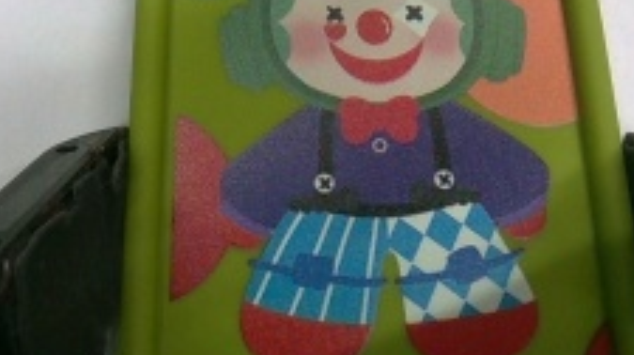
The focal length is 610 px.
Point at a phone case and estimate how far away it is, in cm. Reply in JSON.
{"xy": [384, 322], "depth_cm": 8.1}
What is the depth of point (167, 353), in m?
0.080
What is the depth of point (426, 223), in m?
0.084
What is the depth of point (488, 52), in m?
0.090
